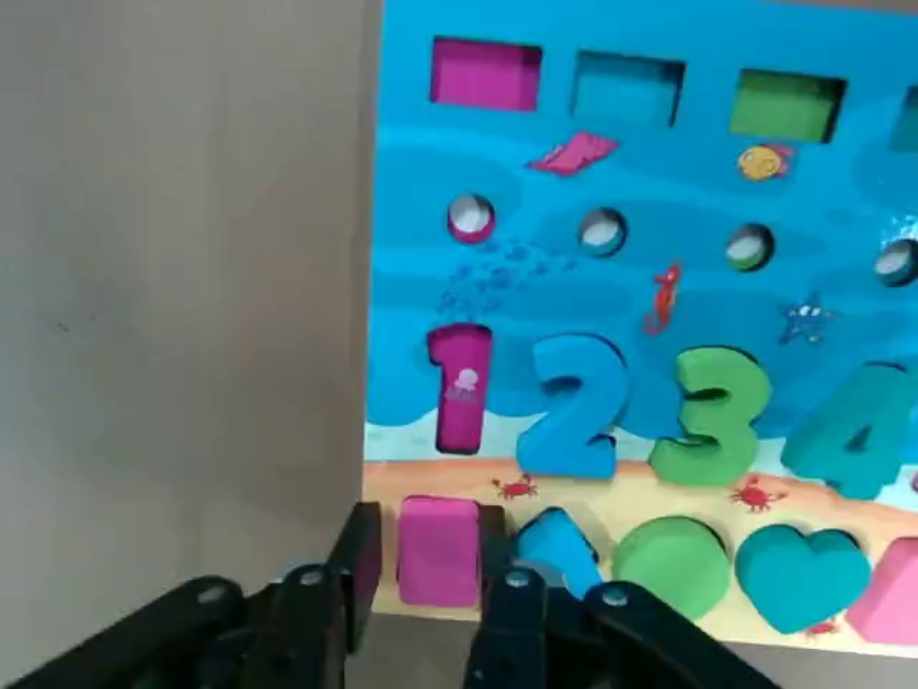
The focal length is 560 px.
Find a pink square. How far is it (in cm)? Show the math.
Pixel: (479, 75)
Edge pixels: (433, 70), (538, 80)
Span in the image = √((538 − 433)² + (80 − 70)²) = 105 px
Physical span ≈ 2.5 cm
Depth = focal length × physical span / span in the image = 560 × 2.5 / 105 = 13.3 cm
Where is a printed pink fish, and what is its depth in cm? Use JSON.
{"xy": [584, 150], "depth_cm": 13.5}
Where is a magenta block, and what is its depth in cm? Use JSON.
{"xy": [438, 527], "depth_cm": 16.0}
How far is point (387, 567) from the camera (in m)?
0.168
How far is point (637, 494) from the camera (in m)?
0.164
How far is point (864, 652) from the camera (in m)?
0.180
